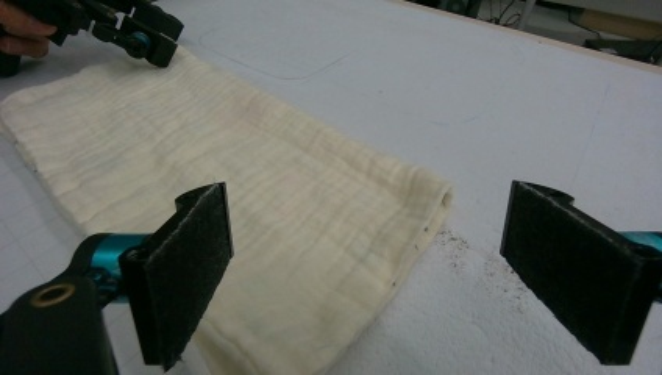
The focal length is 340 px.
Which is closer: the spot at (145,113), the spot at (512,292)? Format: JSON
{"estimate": "spot at (512,292)"}
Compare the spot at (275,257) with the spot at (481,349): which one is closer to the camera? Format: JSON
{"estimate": "spot at (481,349)"}
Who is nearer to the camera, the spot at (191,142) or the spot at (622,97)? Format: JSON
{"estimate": "spot at (191,142)"}
